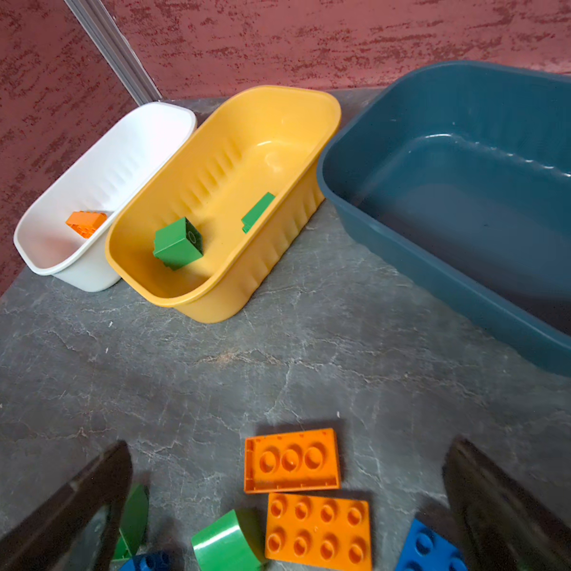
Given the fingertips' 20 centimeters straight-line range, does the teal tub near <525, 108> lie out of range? Yes.
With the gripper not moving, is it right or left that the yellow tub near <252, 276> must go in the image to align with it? right
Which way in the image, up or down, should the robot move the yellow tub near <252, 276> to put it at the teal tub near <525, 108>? up
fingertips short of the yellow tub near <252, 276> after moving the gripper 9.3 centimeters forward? Yes.
